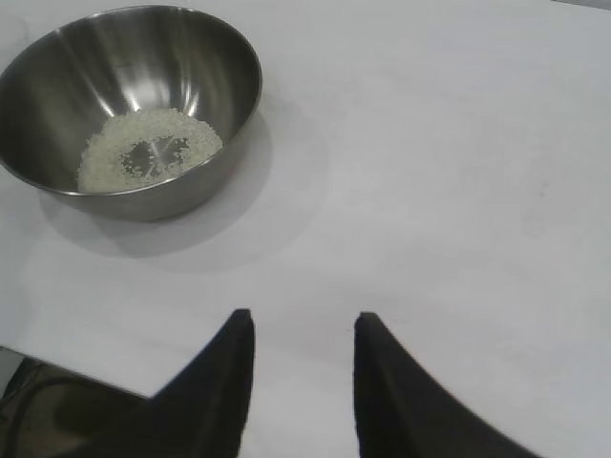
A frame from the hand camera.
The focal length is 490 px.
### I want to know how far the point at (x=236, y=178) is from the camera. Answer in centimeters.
41.1 cm

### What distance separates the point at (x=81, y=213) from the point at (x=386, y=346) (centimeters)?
35.2 cm

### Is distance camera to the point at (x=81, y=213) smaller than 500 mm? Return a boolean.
True

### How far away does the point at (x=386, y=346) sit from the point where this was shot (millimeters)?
102 mm

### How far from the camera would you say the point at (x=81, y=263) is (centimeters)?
36.6 cm

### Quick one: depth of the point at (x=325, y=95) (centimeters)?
46.9 cm

